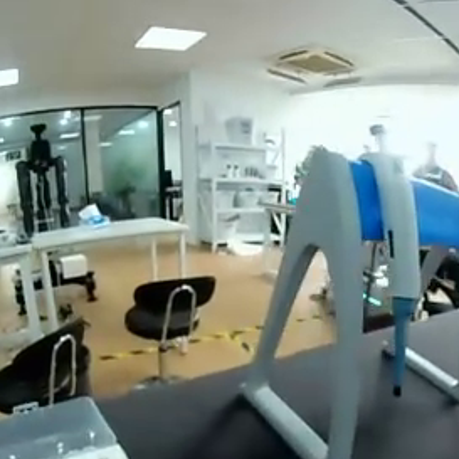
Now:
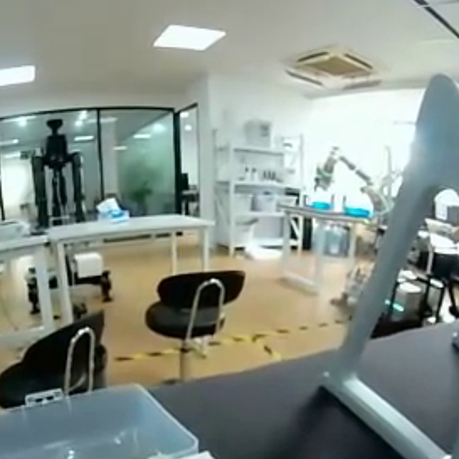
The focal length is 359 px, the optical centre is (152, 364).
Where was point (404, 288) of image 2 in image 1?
[379, 283]
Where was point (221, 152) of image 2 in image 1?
[203, 149]
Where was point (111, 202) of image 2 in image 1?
[93, 208]
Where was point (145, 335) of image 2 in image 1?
[125, 336]
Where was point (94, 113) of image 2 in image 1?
[78, 112]
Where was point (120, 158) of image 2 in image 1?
[104, 155]
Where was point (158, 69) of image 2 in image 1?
[140, 69]
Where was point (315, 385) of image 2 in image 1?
[235, 393]
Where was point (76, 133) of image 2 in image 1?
[61, 131]
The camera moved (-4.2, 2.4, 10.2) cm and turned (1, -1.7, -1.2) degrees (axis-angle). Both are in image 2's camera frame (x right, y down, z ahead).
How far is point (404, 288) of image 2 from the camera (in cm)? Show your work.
Same point in image 1: (379, 283)
Lens distortion: too large to triangulate
Estimated depth ≈ 216.6 cm
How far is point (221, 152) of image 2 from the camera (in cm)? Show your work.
Same point in image 1: (203, 149)
Lens distortion: too large to triangulate
Estimated depth ≈ 403.7 cm
